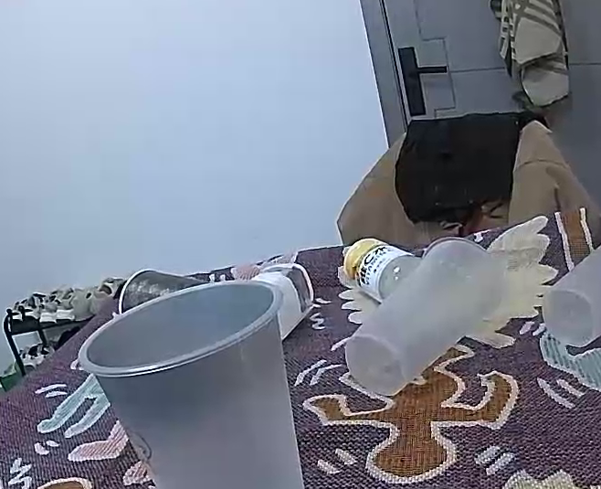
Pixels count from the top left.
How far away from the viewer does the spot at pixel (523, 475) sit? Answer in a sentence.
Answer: The range from the camera to the spot at pixel (523, 475) is 291 mm.
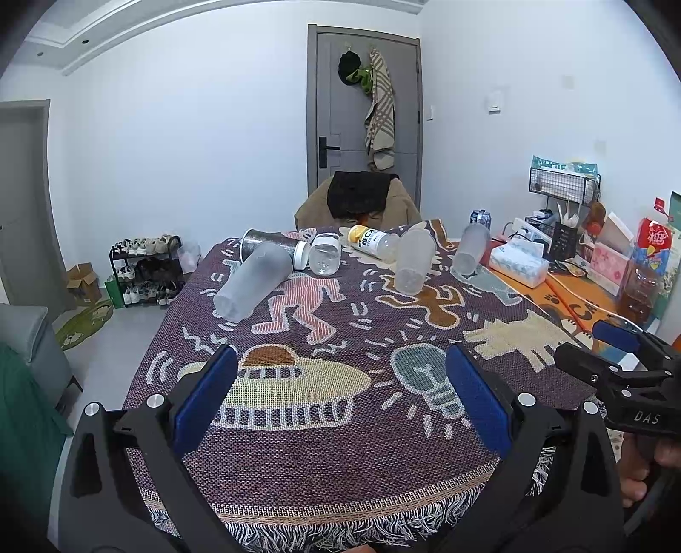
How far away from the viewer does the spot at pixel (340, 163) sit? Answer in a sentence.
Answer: The range from the camera to the spot at pixel (340, 163) is 1796 mm.
